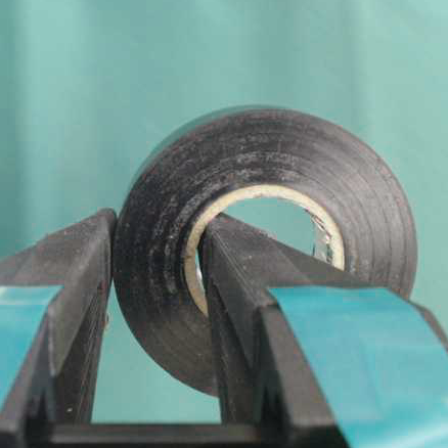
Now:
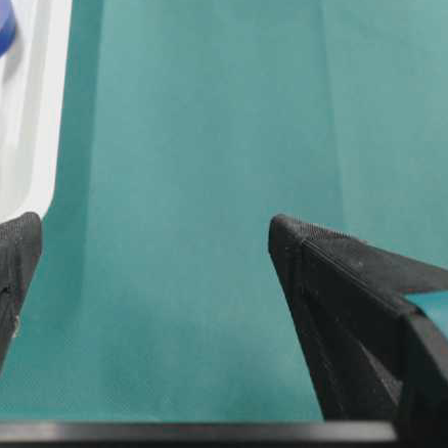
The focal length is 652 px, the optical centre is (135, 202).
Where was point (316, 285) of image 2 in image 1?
on the gripper
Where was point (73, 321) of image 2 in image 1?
out of view
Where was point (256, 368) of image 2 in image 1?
out of view
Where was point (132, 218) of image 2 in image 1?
hidden
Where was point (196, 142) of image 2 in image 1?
hidden
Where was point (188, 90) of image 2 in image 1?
[154, 140]
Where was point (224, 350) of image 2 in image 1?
out of view
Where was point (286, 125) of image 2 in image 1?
hidden
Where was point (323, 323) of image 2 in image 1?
on the gripper
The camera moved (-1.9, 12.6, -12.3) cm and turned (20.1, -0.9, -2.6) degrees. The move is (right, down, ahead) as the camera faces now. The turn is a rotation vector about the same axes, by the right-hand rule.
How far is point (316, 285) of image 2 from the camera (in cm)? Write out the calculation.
In image 1: it moves with the camera, so can't triangulate
Depth ~ 13.3 cm
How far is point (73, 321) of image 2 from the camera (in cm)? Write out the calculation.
In image 1: out of view, so can't triangulate
Depth ~ 29.7 cm
